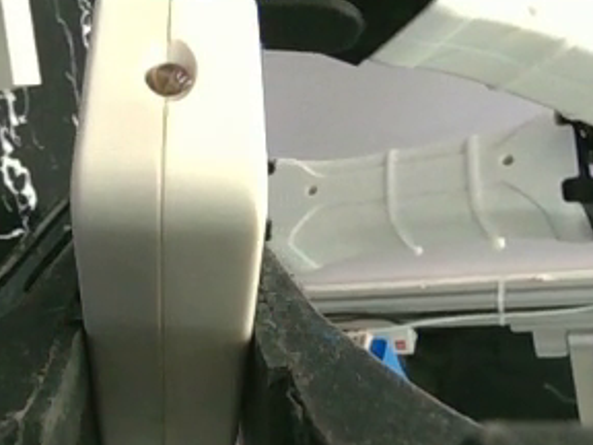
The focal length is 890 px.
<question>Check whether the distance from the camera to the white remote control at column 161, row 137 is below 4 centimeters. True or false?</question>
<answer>false</answer>
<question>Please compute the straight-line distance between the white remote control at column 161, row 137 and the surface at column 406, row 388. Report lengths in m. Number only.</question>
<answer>0.034</answer>
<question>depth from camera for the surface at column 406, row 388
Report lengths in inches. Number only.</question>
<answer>3.4</answer>
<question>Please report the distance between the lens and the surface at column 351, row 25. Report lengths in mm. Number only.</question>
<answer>334</answer>
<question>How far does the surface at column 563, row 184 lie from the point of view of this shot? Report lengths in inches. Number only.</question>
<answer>19.5</answer>
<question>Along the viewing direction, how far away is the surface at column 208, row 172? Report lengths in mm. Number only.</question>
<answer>89</answer>
